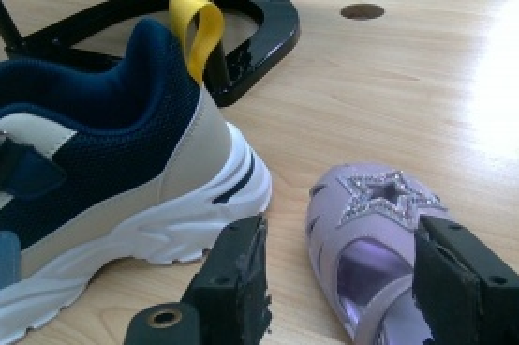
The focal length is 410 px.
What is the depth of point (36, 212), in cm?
16.7
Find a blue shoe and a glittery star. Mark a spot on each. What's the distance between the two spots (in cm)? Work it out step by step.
Blue shoe: pixel (96, 169), depth ≈ 16.7 cm
Glittery star: pixel (385, 194), depth ≈ 17.8 cm
Difference in the image plane ≈ 12.2 cm
Depth difference = 17.8 − 16.7 = 1.1 cm
Distance = √(difference in the image plane² + depth difference²) = √(12.2² + 1.1²) = 12.2 cm
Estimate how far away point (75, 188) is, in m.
0.168
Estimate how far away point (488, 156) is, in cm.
26.7
